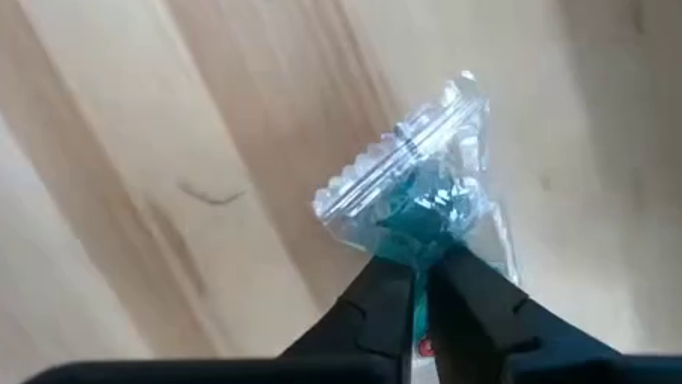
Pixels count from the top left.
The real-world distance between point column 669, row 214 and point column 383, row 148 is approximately 61 millimetres.
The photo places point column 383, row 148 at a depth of 95 millimetres.
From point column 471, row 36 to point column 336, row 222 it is 44 millimetres.
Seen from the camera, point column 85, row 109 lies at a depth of 97 millimetres.
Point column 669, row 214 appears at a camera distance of 95 millimetres.
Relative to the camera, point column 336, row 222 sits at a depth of 99 millimetres.
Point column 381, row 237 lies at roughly 98 millimetres from the camera.
